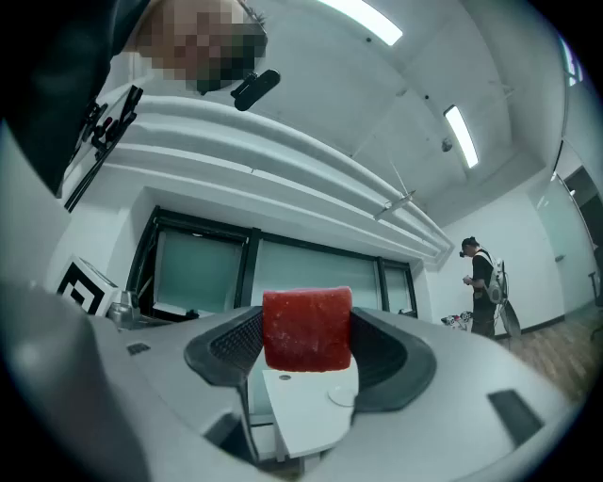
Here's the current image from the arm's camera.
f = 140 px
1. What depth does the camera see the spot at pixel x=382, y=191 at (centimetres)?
102.6 centimetres
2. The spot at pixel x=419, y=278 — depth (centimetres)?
197.9 centimetres
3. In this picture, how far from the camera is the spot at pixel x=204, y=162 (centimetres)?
82.3 centimetres
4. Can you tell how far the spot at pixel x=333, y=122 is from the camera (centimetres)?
150.7 centimetres
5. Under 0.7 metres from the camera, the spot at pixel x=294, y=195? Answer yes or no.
no
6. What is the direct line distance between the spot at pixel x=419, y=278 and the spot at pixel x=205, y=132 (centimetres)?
320.4 centimetres
